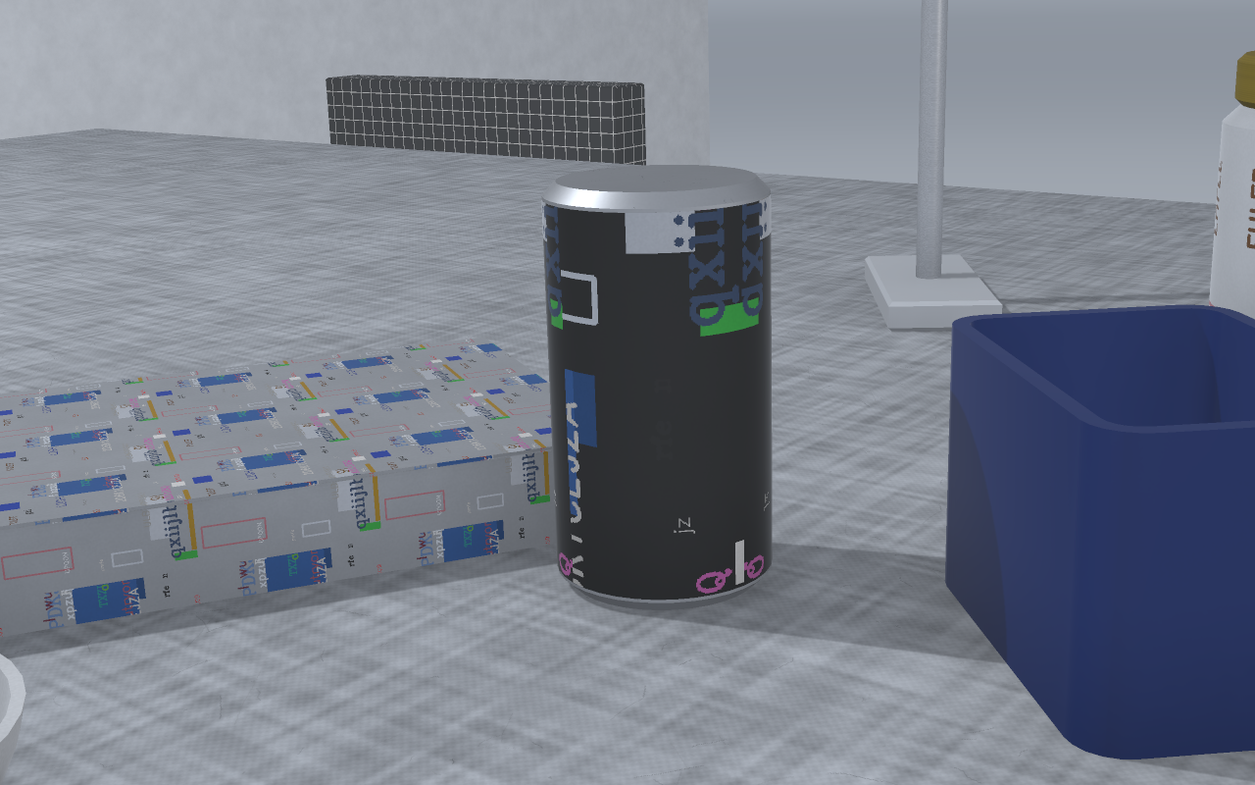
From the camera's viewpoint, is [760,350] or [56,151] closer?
[760,350]

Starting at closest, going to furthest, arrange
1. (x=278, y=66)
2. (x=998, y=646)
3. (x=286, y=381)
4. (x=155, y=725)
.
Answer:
(x=155, y=725)
(x=998, y=646)
(x=286, y=381)
(x=278, y=66)

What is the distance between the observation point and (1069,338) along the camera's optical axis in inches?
18.02

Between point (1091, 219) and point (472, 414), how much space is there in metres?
0.676

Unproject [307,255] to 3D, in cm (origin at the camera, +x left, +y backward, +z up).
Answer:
(21.3, -103.7, 9.1)

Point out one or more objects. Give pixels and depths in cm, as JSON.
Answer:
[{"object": "can", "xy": [660, 382], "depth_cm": 43.2}]

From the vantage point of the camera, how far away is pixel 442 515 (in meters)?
0.492

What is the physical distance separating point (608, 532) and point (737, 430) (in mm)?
47

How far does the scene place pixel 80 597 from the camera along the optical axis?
45.6 cm

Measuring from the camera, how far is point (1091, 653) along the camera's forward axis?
0.361 metres

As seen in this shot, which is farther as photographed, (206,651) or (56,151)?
(56,151)

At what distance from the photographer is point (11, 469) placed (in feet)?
1.624

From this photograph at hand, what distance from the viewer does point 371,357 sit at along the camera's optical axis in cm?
62.3

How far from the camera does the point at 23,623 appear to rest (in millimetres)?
451

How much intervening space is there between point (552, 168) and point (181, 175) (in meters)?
0.352

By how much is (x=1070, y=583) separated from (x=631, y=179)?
0.169 metres

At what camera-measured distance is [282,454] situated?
0.502m

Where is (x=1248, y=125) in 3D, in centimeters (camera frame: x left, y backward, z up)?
(-18.0, -45.4, 7.8)
